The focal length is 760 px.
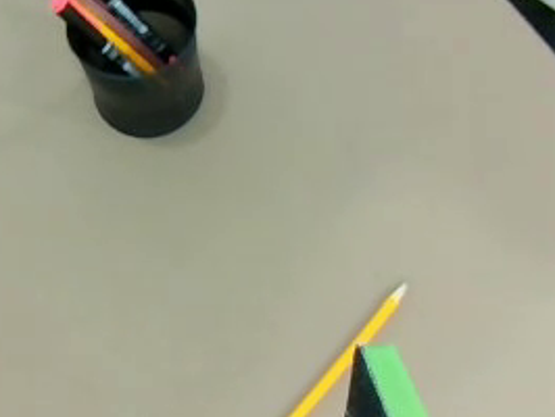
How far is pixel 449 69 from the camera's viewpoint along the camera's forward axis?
0.564 metres

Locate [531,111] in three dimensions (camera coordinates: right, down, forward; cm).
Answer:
(19.6, -7.0, 55.8)

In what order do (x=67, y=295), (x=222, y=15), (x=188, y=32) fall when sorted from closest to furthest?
(x=188, y=32) < (x=67, y=295) < (x=222, y=15)

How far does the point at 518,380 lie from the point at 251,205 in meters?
0.224

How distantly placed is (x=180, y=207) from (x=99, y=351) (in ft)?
0.374

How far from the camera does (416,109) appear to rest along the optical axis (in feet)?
1.818

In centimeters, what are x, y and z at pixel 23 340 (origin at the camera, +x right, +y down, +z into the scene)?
(-17.0, 9.2, 49.1)

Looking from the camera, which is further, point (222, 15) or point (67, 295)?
point (222, 15)

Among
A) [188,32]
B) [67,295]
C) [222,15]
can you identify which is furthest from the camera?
[222,15]

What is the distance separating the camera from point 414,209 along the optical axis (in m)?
0.532

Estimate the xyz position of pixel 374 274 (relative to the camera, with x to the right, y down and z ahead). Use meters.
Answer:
(0.067, 0.045, 0.517)

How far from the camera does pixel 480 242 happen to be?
1.728ft

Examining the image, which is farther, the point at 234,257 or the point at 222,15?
the point at 222,15

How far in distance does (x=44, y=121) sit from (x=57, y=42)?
0.221 ft

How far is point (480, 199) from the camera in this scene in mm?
536

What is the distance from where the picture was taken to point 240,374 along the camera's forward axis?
494 millimetres

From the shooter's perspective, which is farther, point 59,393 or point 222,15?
point 222,15

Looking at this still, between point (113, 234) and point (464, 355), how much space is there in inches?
10.06

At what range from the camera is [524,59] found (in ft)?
1.873

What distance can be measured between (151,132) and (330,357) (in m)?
0.200

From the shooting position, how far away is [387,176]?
53.8 cm

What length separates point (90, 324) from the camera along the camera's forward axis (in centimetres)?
49.7

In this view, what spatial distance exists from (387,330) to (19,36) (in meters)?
0.353
